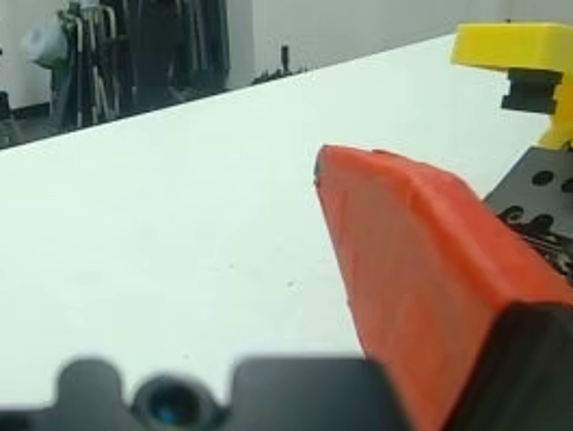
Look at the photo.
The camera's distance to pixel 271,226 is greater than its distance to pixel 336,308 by 105 millimeters.
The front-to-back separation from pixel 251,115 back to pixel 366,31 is 1930 millimeters.
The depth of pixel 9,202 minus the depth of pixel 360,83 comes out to -352 millimeters.
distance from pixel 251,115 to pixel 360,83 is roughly 179 millimeters
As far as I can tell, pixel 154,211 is 527 millimeters from the camera.
